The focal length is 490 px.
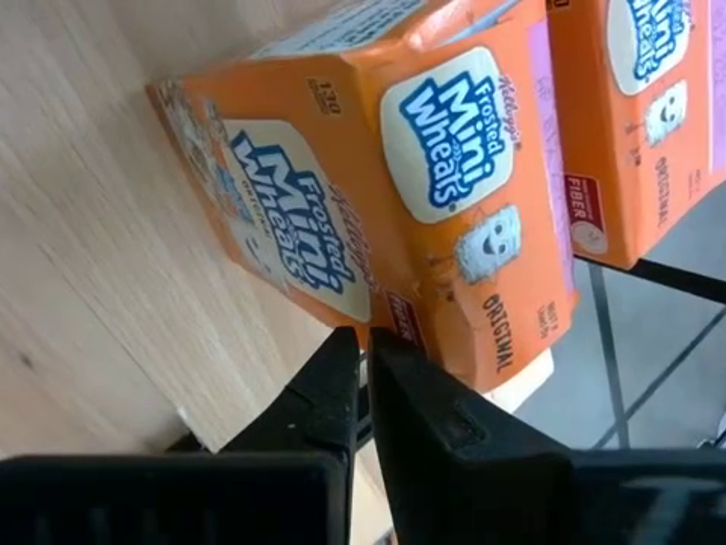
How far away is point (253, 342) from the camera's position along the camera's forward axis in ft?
0.698

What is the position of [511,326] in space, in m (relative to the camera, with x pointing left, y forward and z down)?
(-0.028, 0.096, 0.010)

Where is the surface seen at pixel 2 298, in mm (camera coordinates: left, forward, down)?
(148, 191, 11)

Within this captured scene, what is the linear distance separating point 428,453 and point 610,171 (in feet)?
0.261

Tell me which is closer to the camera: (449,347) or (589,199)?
(449,347)

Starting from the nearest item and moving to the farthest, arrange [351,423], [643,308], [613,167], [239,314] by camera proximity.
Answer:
[351,423] → [613,167] → [239,314] → [643,308]

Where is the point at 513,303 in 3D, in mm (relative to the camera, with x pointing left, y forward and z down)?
(-28, 95, 6)

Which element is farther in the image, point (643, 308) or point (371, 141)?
point (643, 308)

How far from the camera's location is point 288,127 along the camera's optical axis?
0.094 meters

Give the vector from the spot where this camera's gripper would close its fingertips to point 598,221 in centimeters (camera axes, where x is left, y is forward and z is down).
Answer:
(-5.5, 1.4, -3.1)

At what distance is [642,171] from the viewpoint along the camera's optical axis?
4.48 inches

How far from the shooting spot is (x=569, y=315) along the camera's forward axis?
0.105m

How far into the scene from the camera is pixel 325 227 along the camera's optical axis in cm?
10.4

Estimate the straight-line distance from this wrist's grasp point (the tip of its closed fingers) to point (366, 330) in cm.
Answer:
0.7

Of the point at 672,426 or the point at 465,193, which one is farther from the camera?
the point at 672,426

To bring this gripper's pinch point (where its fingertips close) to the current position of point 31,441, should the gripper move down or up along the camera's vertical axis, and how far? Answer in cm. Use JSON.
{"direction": "down", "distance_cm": 5.8}

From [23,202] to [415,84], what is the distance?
0.140 m

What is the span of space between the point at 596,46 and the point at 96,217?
0.154m

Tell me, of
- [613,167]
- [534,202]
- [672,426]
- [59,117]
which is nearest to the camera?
[534,202]

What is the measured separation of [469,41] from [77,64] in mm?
132

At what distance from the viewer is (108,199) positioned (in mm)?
164

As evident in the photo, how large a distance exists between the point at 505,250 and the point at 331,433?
0.047 meters

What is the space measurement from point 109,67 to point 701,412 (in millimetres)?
3503

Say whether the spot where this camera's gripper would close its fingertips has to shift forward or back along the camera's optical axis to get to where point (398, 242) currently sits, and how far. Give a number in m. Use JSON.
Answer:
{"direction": "back", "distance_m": 0.024}

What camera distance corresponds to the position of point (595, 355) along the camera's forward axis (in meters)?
2.098

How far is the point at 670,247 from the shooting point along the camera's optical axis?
7.439 feet

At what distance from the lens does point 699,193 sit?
0.129 metres
